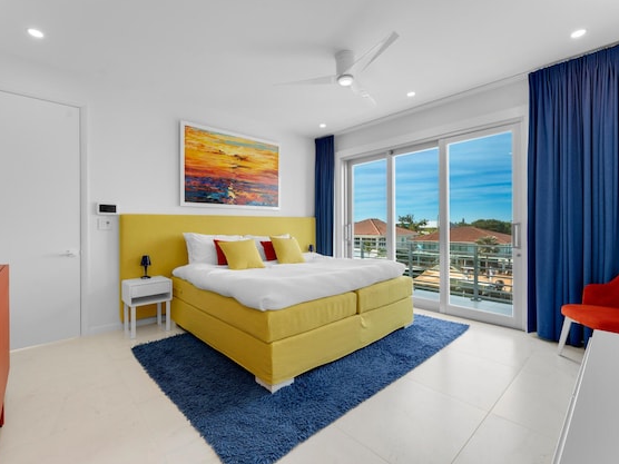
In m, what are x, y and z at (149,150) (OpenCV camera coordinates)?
(-1.85, -0.94, 3.41)

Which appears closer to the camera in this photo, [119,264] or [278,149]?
[119,264]

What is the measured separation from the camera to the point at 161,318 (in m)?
3.43

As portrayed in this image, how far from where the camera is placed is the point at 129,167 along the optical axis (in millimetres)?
3267

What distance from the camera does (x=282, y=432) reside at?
5.32 ft

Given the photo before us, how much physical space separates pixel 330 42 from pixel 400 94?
4.41ft

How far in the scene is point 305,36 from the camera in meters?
2.38

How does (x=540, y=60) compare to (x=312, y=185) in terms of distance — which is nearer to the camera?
(x=540, y=60)

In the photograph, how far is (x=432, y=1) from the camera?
2027 millimetres

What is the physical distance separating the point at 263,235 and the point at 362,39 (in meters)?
2.75

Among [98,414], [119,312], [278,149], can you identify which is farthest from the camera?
[278,149]

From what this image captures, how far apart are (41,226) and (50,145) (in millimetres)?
782

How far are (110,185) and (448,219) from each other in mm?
3940

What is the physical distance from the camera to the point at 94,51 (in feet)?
8.51

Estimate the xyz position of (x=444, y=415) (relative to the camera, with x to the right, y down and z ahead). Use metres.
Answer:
(0.81, 1.10, 1.78)

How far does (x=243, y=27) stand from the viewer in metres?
2.29

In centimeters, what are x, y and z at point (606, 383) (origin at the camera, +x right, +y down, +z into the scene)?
(69, 35, 70)

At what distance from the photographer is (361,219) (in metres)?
4.87

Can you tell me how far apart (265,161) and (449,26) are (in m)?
2.81

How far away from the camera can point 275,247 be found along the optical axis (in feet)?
12.4

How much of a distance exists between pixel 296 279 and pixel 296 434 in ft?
3.22

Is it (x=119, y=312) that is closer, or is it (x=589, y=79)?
(x=589, y=79)

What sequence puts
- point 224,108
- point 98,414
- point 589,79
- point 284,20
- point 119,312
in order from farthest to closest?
point 224,108 → point 119,312 → point 589,79 → point 284,20 → point 98,414
